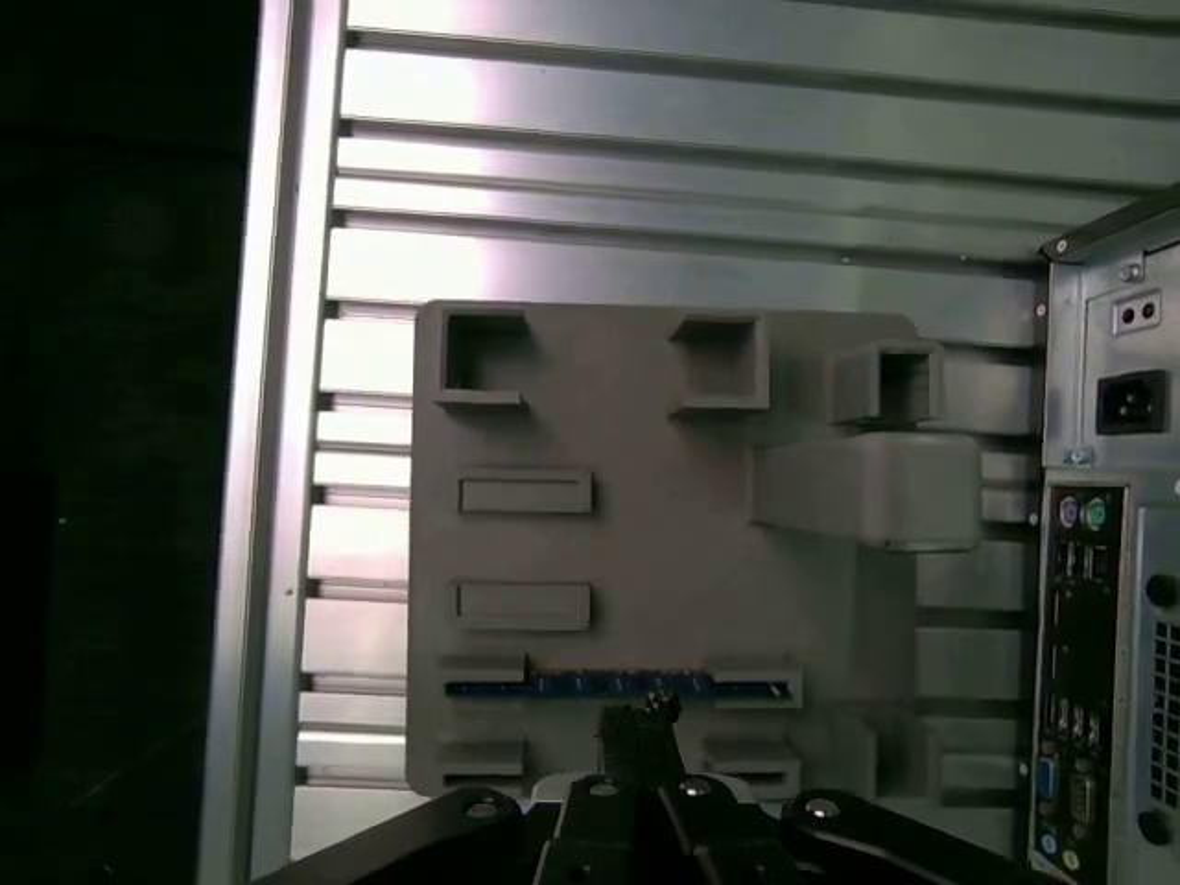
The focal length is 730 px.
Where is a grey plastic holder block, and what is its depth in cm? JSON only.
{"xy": [887, 382], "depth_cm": 30.4}
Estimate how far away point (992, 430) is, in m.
0.32
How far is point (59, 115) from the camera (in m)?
1.07
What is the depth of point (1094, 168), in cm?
32.9
